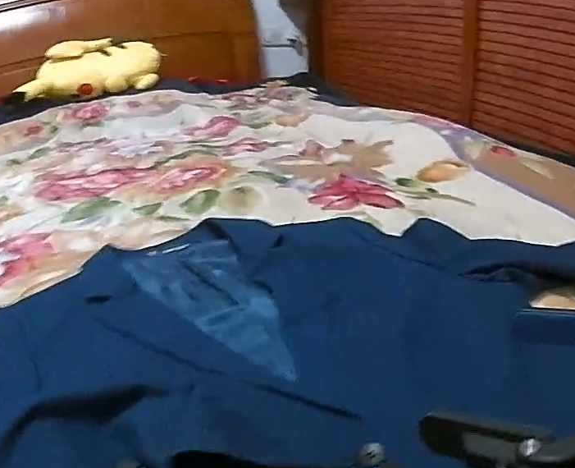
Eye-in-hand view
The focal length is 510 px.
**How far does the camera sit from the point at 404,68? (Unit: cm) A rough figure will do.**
The point at 404,68 sits about 134cm away.

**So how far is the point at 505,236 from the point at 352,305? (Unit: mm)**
It's about 285mm.

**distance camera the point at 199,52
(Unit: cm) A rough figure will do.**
Depth: 178cm.

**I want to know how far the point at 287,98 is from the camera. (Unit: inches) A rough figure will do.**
Approximately 58in.

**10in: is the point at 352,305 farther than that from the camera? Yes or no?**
yes

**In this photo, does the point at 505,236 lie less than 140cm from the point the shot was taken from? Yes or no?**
yes

